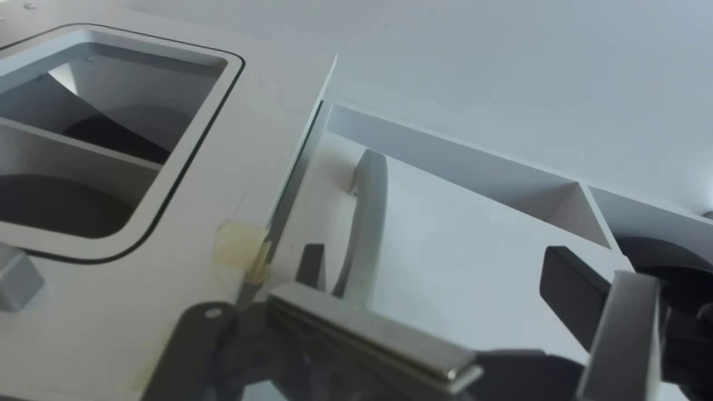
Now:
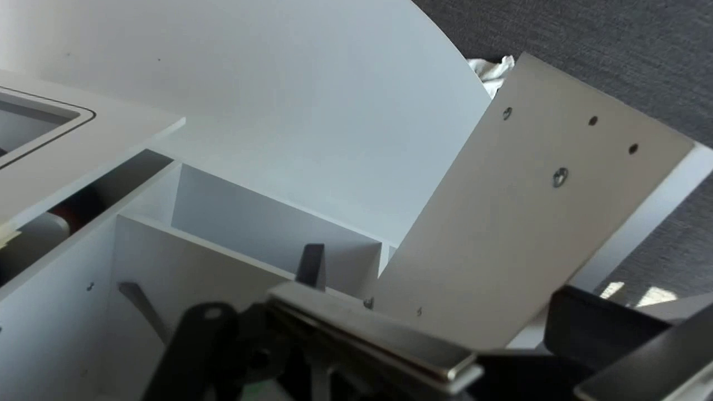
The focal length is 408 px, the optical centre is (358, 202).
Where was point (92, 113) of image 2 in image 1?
[239, 59]
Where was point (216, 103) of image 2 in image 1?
[355, 30]
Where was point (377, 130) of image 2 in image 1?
[566, 42]
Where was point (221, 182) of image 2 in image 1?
[383, 130]
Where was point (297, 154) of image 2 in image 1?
[454, 85]
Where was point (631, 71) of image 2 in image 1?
out of view
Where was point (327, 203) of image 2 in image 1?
[486, 142]
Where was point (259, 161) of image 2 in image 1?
[405, 98]
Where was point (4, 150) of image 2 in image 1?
[132, 118]
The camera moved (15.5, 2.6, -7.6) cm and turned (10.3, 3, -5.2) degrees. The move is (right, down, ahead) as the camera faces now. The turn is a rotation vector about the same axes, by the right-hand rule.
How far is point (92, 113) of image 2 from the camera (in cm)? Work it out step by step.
Match in image 1: (239, 59)
Lens distortion: small
Without the rotation = (239, 59) rotated by (-10.3, -3, 5.2) degrees = (232, 125)
Disparity in x = 232 - 92 = 140 px
Pixels from centre = 232 - 358 = -126 px
Depth = (focal length * move right - pixels from centre * move ahead) / disparity = (408 * 15.5 - (-126) * (-7.6)) / 140 = (6324 - 957.6) / 140 = 5366.4 / 140 = 38.3 cm
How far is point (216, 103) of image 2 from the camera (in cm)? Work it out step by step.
Match in image 1: (355, 30)
Lens distortion: small
Without the rotation = (355, 30) rotated by (-10.3, -3, 5.2) degrees = (346, 110)
Disparity in x = 346 - 216 = 130 px
Pixels from centre = 346 - 358 = -12 px
Depth = (focal length * move right - pixels from centre * move ahead) / disparity = (408 * 15.5 - (-12) * (-7.6)) / 130 = (6324 - 91.2) / 130 = 6232.8 / 130 = 47.9 cm
